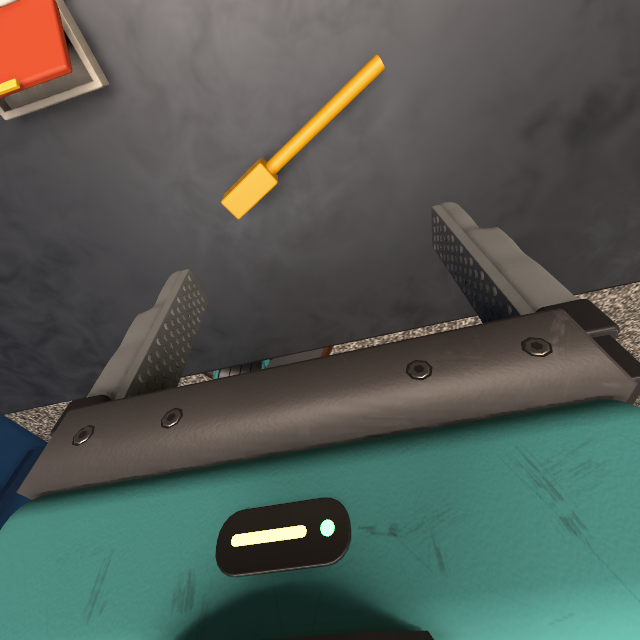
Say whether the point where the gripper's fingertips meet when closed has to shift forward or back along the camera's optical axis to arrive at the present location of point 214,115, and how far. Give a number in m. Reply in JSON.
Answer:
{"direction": "forward", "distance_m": 0.216}

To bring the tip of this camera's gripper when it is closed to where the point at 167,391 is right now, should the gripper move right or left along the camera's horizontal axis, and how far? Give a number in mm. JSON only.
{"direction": "left", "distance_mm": 30}

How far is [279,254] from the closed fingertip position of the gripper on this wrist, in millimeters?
345

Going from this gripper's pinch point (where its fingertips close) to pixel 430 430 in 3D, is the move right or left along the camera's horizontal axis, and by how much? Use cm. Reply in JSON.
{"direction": "right", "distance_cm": 2.2}

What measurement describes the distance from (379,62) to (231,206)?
22.0 cm

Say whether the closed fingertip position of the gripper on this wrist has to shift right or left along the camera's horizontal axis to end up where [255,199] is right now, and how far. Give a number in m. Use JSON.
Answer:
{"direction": "left", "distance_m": 0.074}

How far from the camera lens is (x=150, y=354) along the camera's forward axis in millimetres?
110

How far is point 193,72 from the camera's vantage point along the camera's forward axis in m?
0.340

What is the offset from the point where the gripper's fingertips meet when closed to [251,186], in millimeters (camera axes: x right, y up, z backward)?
(-77, 130, -234)

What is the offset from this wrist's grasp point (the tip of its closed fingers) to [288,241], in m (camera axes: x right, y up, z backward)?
(-0.041, 0.085, -0.320)

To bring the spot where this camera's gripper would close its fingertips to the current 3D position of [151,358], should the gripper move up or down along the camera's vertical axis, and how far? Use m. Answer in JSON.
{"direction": "down", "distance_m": 0.042}

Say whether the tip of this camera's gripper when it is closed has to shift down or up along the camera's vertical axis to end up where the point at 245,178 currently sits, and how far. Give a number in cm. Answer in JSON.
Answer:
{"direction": "up", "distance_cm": 13.7}

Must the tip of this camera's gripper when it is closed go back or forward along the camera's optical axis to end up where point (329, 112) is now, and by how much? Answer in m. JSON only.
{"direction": "forward", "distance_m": 0.202}

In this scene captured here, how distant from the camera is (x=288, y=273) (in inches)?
19.90

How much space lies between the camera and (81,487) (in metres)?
0.062

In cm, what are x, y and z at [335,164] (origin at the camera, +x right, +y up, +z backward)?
(2.0, 19.6, -40.5)

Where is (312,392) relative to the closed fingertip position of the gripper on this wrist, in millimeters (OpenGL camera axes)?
(3, -43, 88)

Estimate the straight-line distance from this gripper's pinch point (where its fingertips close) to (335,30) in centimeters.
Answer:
31.5
